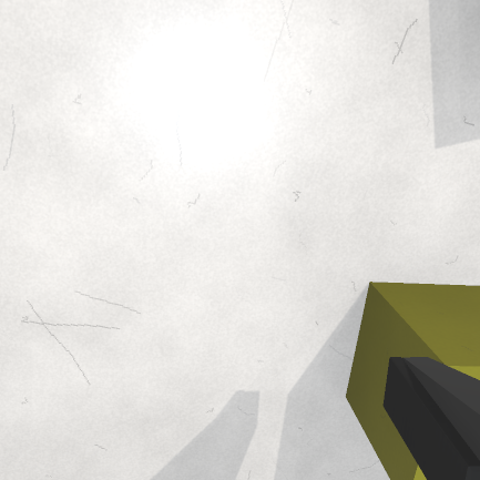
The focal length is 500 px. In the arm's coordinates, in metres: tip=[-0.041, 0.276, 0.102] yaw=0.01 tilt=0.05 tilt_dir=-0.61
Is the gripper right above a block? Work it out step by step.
Block: pixel (451, 337)
Going straight down, the gripper lands at: (139, 293)
Gap right in the picture: about 0.073 m
Gap up in the picture: about 0.000 m
Picture right, in the arm's axes = (cos(yaw), sin(yaw)) = (cos(0.01), sin(0.01)) = (1.000, 0.010)
Picture up, in the arm's axes = (-sin(yaw), cos(yaw)) = (-0.010, 1.000)
Move = gap right * picture right + gap up * picture up = 0.073 * (1.000, 0.010) + 0.000 * (-0.010, 1.000) = (0.073, 0.001) m
Goal = tip + move = (-0.041, 0.276) + (0.073, 0.001) = (0.032, 0.277) m
Distance to move = sqrt(0.073^2 + 0.001^2) = 0.073 m
Lined up (within 0.02 m)? 0.073 >= 0.02, so no
